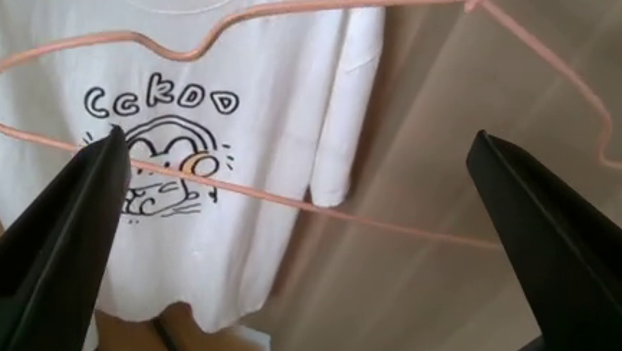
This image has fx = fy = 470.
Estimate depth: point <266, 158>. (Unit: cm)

63.3 cm

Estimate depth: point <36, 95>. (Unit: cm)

48.1 cm

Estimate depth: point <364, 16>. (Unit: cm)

48.6 cm

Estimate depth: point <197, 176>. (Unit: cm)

62.6 cm

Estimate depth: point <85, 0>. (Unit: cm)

42.7 cm

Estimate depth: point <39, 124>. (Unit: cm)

50.3 cm

